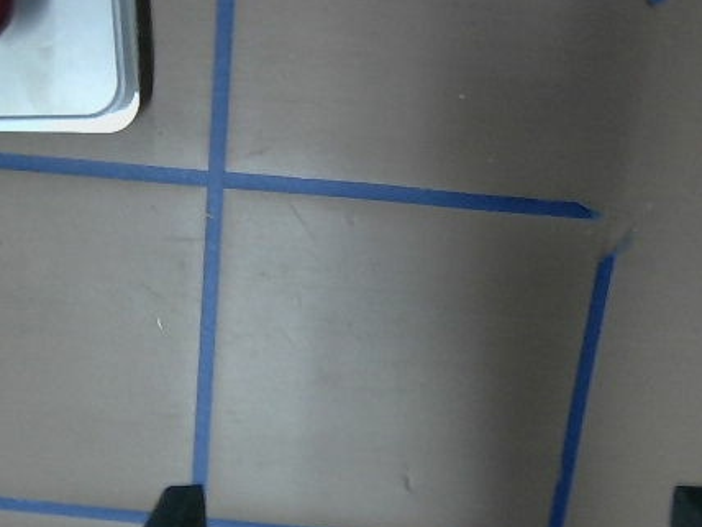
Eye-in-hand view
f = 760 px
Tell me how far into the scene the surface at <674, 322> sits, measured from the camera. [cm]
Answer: I'd say 46.5 cm.
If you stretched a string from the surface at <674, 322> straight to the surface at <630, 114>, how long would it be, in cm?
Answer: roughly 13.1 cm
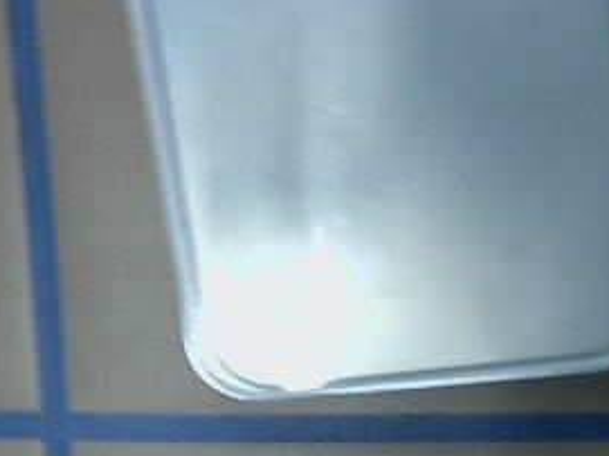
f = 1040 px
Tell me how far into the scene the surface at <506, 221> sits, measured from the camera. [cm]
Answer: I'd say 31.0 cm.
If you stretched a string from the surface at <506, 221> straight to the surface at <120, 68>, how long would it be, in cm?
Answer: roughly 13.3 cm
